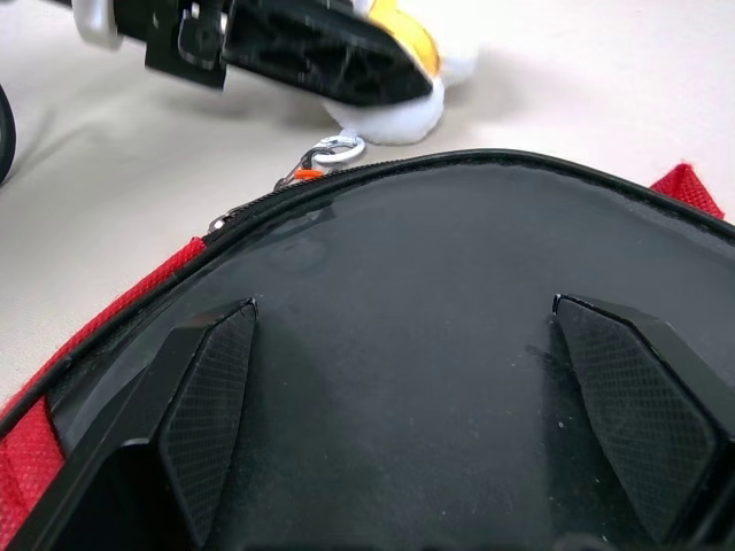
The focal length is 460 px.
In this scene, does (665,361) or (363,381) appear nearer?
(665,361)

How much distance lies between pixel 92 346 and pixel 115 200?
0.084m

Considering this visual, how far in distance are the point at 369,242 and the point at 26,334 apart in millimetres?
102

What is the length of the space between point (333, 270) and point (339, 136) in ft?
0.248

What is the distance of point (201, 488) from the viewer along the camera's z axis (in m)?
0.068

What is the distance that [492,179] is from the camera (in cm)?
13.0

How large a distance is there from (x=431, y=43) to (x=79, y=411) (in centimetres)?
15.4

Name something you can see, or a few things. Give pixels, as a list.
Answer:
- ring (334,142)

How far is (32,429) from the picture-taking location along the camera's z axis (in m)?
0.087

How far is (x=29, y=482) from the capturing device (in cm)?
8.6

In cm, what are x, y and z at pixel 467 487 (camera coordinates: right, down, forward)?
(1.9, 3.9, 8.3)

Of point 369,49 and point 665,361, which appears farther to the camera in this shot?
point 369,49

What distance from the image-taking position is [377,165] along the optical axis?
13.0 centimetres

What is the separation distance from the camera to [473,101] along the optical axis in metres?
0.186

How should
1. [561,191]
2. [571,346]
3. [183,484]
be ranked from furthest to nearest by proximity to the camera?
1. [561,191]
2. [571,346]
3. [183,484]

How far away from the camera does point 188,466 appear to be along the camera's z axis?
0.064 meters

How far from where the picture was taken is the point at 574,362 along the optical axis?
0.091m

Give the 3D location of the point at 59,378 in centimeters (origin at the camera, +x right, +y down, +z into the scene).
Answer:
(-6.4, 2.2, 9.4)
